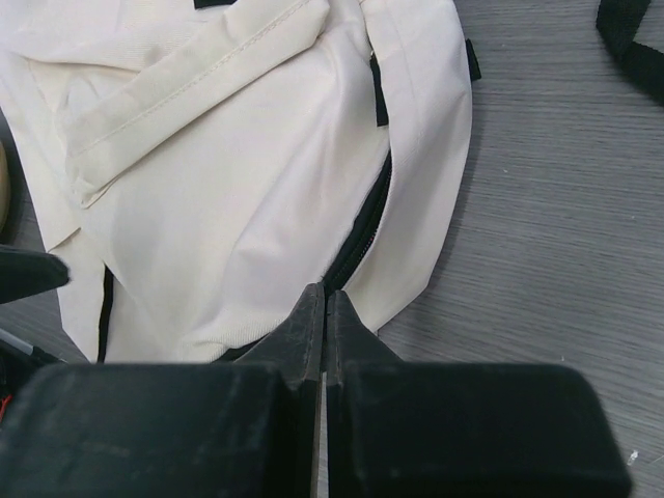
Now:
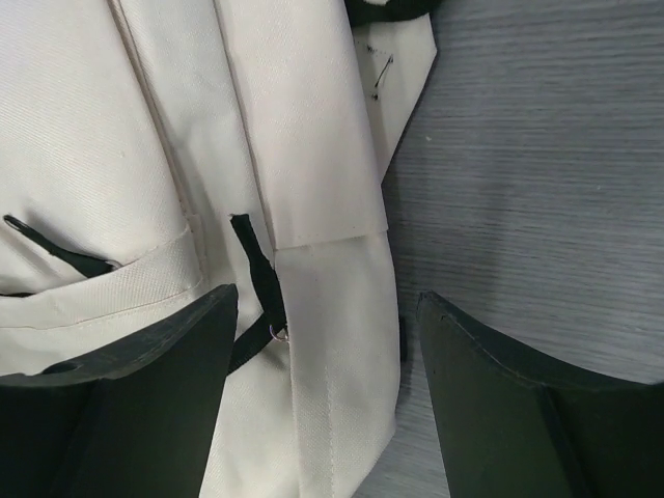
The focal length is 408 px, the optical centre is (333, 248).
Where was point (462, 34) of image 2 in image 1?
[537, 103]
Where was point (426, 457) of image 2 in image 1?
hidden
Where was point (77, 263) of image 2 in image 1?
moved
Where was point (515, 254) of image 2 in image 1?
[565, 261]
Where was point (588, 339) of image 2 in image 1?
[621, 332]
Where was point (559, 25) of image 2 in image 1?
[609, 105]
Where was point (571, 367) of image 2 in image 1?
on the gripper
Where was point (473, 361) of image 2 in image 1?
on the gripper
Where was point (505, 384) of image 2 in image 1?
on the gripper
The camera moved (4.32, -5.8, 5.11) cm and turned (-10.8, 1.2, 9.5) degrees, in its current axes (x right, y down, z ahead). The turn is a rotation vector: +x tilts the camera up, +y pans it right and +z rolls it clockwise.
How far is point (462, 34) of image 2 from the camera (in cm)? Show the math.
In image 1: (537, 103)
Lens distortion: small
Without the rotation = (537, 103) rotated by (10.8, -1.2, -9.5) degrees = (510, -24)
Parallax in y = -24 − 34 = -58 px
Pixels from centre = -24 − 248 = -272 px
Depth = (focal length × move down − pixels from centre × move ahead) / parallax = (408 × (-5.8) − (-272) × 5.11) / (-58) = (-2366.4 − (-1389.92)) / (-58) = -976.48 / (-58) = 16.8 cm
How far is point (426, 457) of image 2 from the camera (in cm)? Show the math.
In image 1: hidden, so can't triangulate
Depth by eye ≈ 19.6 cm
